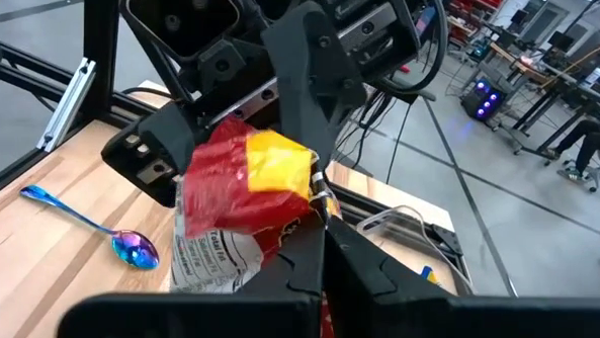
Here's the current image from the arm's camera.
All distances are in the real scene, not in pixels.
Between the spot at pixel (391, 176) and the spot at pixel (54, 210), how far is it?
around 2.49 metres
Tell me the distance from the viewpoint to the spot at pixel (391, 176).
around 2.67 metres
What is the distance between the spot at pixel (28, 154) and the spot at pixel (482, 56), measured point to point?
around 5.99 metres
How far is the spot at pixel (54, 210) from where the picture was taken?
around 0.41 metres
Tell me the distance from the camera to the spot at pixel (320, 223).
around 0.10 metres
